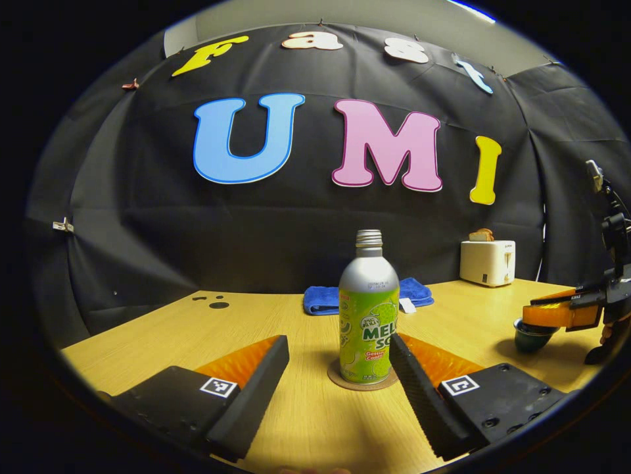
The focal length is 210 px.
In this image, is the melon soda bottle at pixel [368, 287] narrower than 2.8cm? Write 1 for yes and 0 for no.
0
